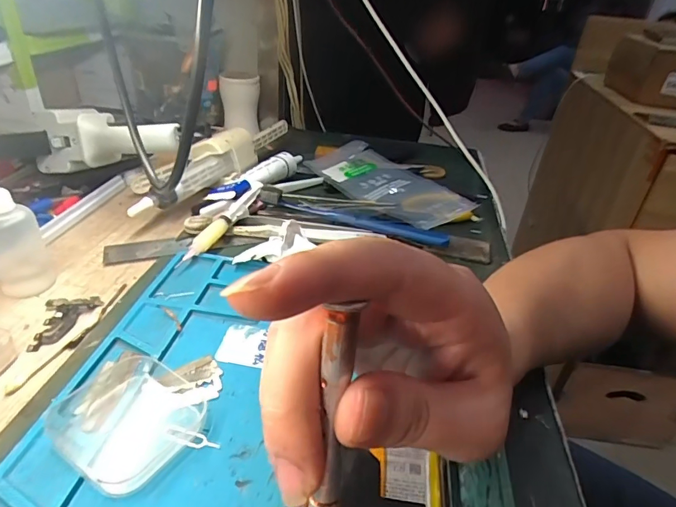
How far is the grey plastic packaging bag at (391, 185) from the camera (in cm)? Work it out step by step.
Edges: (306, 163), (476, 207)
Physical span ≈ 19.7 cm
Apparent span = √((476 − 306)² + (207 − 163)²) = 176 px
Focal length ≈ 450 px
Distance = focal length × physical span / apparent span = 450 × 19.7 / 176 = 50.4 cm
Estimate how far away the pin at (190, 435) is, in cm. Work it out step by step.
Edges: (166, 431), (220, 446)
Physical span ≈ 2.9 cm
Apparent span = √((220 − 166)² + (446 − 431)²) = 56 px
Distance = focal length × physical span / apparent span = 450 × 2.9 / 56 = 23.3 cm
